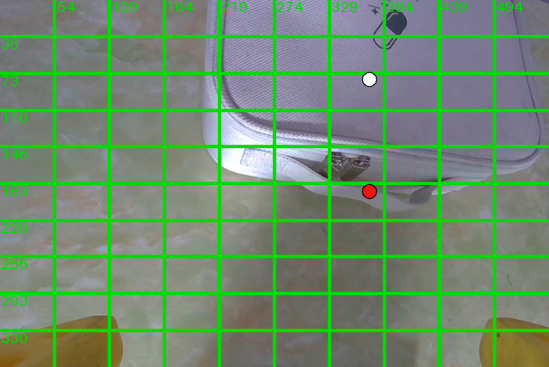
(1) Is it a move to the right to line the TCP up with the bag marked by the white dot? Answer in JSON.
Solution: {"answer": true}
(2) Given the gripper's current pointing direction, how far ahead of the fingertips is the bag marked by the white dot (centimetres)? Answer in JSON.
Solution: {"answer_cm": 18.7}
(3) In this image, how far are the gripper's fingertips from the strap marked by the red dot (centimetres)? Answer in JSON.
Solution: {"answer_cm": 17.3}
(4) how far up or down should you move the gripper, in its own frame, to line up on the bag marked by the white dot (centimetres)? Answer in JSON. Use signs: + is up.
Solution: {"up_cm": 2.4}
